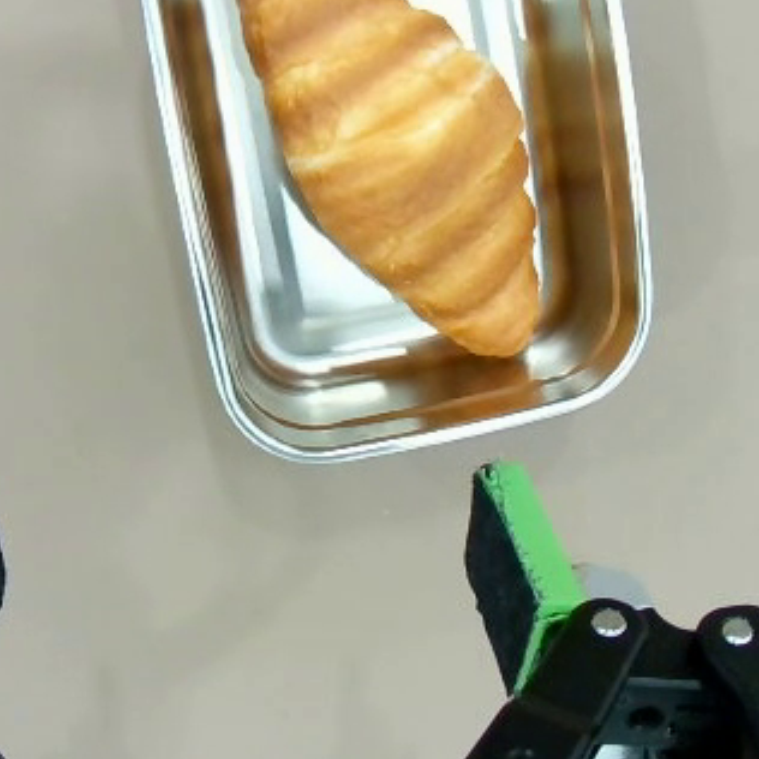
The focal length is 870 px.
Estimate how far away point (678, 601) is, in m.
0.328
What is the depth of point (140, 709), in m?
0.325
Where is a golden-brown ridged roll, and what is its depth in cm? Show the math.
Pixel: (397, 126)
Edge pixels: (301, 193), (507, 90)
Size in pixels = √((507 - 301)² + (193 - 90)²) = 230 px
Actual size ≈ 7.0 cm
Depth = focal length × actual size / size in pixels = 870 × 7.0 / 230 = 26.5 cm
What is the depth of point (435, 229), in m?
0.255
